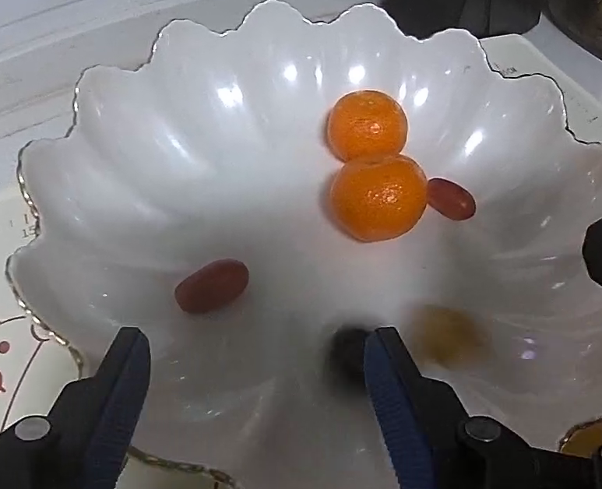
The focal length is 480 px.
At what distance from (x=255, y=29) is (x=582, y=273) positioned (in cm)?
22.7

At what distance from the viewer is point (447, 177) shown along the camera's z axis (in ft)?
0.902

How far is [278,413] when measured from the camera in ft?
0.604

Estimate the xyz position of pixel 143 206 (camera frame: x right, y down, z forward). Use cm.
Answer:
(-7.9, -1.9, 23.3)

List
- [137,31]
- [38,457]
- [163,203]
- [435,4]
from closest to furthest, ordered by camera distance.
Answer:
1. [38,457]
2. [163,203]
3. [137,31]
4. [435,4]

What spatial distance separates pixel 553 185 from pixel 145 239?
21.9cm

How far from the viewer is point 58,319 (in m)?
0.146

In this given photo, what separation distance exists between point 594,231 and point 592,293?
0.100 m

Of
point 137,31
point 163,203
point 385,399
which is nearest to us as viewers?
point 385,399

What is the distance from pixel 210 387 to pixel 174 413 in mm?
31

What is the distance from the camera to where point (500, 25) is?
15.50 inches

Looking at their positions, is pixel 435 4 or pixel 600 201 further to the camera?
pixel 435 4

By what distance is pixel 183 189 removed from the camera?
0.250m

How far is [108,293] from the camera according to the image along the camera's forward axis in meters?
0.188

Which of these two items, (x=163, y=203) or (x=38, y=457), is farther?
(x=163, y=203)

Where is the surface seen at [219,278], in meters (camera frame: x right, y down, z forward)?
(-0.035, 0.015, 0.203)

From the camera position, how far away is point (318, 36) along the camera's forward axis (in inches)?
10.90

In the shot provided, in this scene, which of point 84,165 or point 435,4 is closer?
point 84,165

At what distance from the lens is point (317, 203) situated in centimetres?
25.8

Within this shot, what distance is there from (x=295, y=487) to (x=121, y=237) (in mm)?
142

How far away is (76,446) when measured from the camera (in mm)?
72

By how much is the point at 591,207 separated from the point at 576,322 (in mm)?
63

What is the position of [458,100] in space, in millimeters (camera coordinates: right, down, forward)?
(98, -87, 275)
